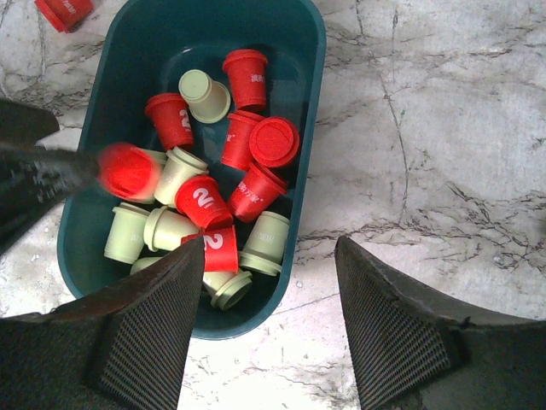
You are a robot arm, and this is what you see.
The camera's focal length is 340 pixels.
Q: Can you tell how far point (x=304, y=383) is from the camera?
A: approx. 25.3 cm
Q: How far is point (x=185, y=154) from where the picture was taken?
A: approx. 25.6 cm
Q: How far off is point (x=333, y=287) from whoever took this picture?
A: approx. 26.0 cm
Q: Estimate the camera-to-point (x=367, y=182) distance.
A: approx. 26.7 cm
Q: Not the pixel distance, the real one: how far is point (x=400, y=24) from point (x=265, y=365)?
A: approx. 30.1 cm
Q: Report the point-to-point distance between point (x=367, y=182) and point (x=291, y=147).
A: approx. 7.4 cm
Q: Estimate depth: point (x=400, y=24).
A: approx. 28.2 cm
